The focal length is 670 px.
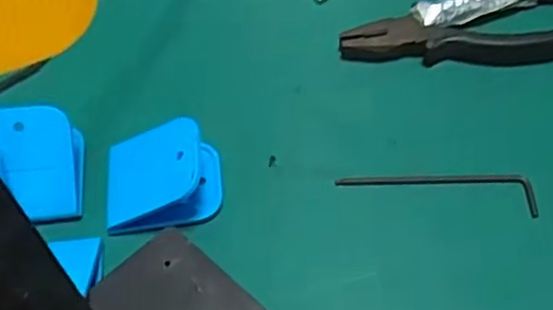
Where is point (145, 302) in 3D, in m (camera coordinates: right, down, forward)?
(-0.056, 0.064, 0.298)

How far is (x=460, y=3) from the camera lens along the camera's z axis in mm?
393

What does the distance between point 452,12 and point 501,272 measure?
0.19m

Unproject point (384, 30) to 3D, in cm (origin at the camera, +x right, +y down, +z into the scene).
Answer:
(6.3, -7.3, 39.1)

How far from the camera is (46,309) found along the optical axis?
0.700 ft

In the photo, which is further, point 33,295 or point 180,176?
point 180,176

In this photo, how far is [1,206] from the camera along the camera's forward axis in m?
0.17

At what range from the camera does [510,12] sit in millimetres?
404

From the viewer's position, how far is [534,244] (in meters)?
0.44

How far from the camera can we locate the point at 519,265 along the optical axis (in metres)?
0.45

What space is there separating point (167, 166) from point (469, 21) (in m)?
0.20

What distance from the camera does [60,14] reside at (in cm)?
14.6

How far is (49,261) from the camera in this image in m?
0.20

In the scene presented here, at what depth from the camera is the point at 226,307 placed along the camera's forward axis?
292 mm

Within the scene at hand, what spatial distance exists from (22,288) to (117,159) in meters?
0.16

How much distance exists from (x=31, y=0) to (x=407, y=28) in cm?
28.2

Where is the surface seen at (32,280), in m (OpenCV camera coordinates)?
(-0.070, 0.037, 0.201)

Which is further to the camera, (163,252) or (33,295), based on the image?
(163,252)

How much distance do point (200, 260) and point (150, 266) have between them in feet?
0.07

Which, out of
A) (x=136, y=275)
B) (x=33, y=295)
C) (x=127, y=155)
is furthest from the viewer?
(x=127, y=155)

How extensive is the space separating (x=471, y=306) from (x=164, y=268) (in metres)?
0.27

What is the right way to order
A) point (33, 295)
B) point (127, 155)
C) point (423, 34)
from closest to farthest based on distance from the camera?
point (33, 295) → point (127, 155) → point (423, 34)
